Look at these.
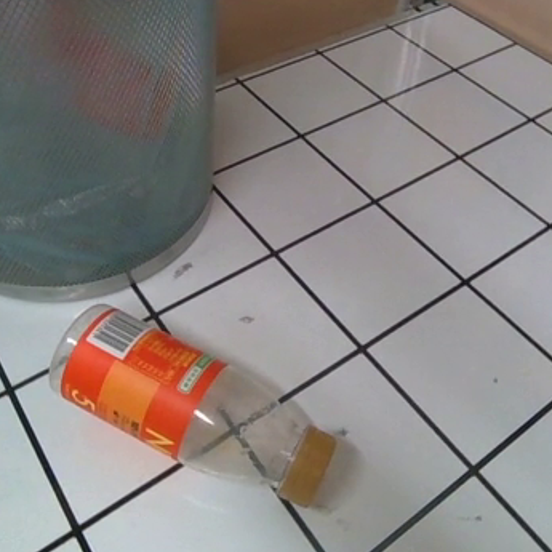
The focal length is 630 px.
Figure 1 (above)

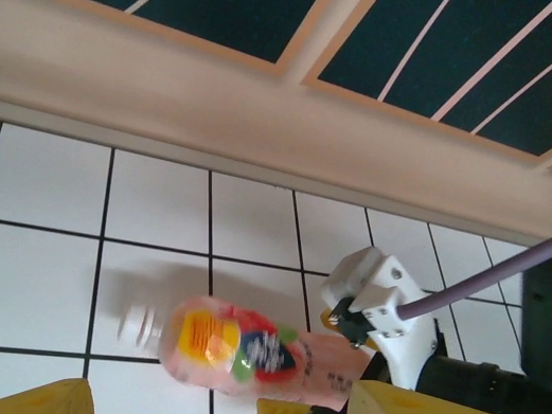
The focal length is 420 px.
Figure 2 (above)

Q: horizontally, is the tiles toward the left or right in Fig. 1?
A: Right
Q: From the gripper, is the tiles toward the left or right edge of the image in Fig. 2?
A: Left
